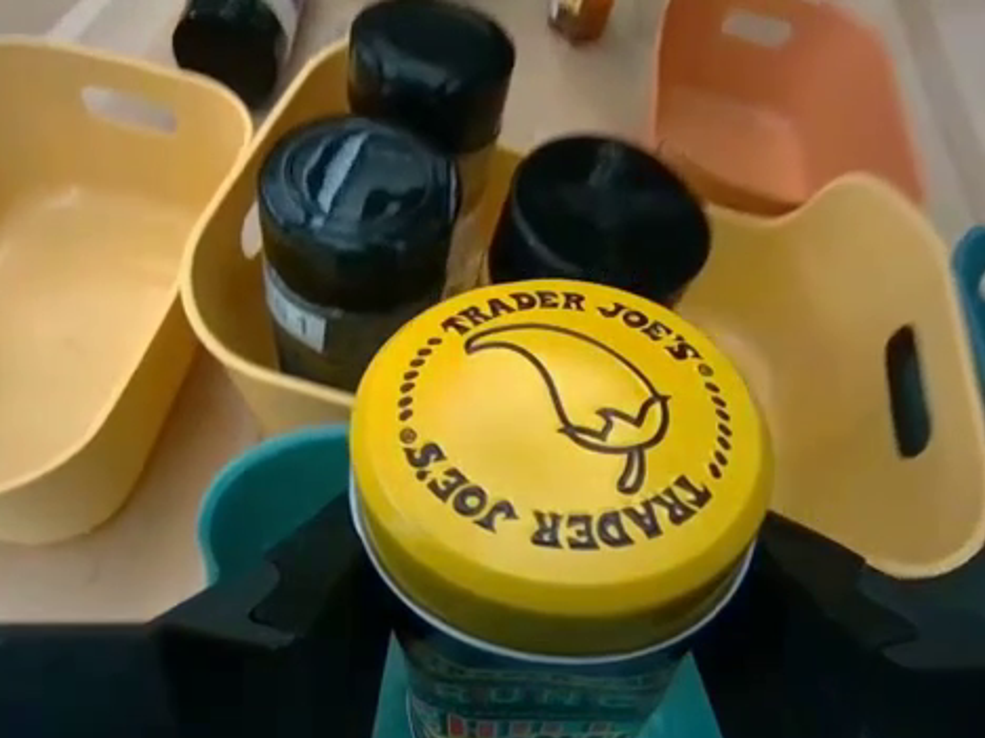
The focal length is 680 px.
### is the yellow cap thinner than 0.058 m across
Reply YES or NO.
YES.

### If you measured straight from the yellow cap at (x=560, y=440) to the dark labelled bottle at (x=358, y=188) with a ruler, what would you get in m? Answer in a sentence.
The distance of the yellow cap at (x=560, y=440) from the dark labelled bottle at (x=358, y=188) is about 0.09 m.

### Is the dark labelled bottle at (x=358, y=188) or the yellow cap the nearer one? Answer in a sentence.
Out of the dark labelled bottle at (x=358, y=188) and the yellow cap, closest to the camera is the yellow cap.

